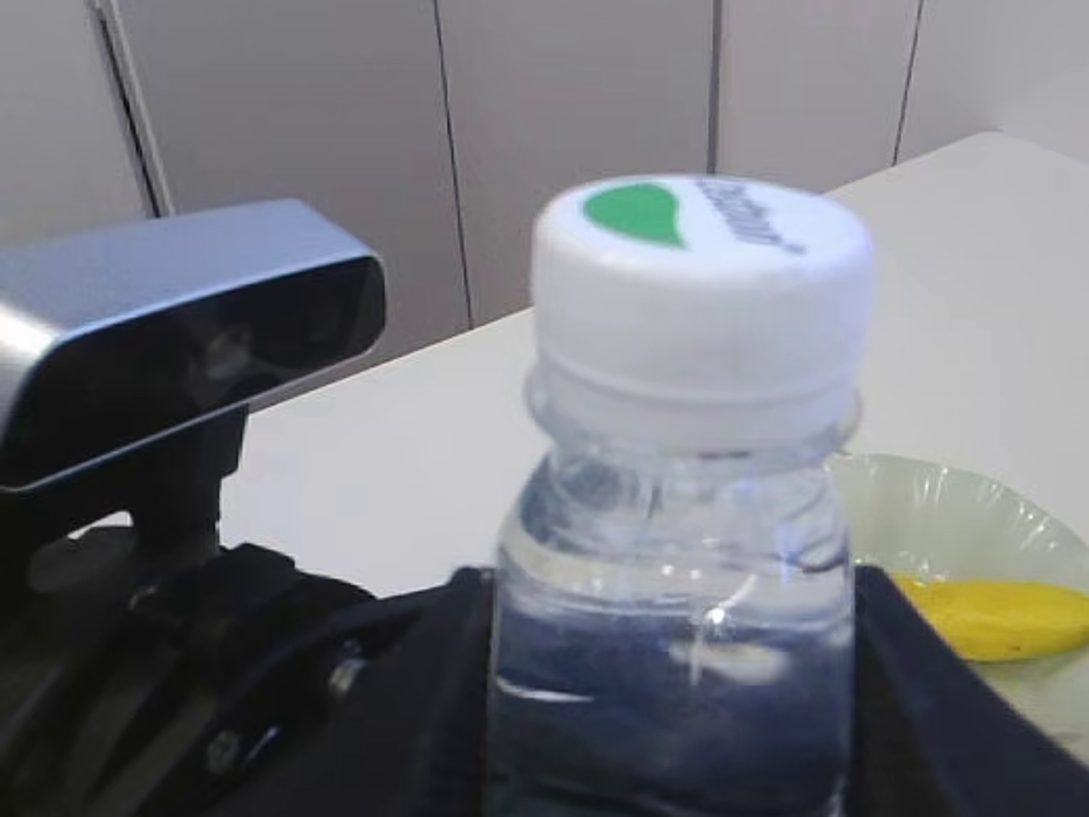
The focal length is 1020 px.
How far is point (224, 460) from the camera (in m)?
0.200
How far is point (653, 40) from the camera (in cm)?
144.8
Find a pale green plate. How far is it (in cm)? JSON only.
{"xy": [983, 523], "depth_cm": 62.1}
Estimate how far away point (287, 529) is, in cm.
67.3
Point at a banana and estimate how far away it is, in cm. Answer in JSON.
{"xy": [1004, 615], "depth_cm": 55.1}
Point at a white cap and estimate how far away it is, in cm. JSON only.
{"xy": [701, 283], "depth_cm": 10.5}
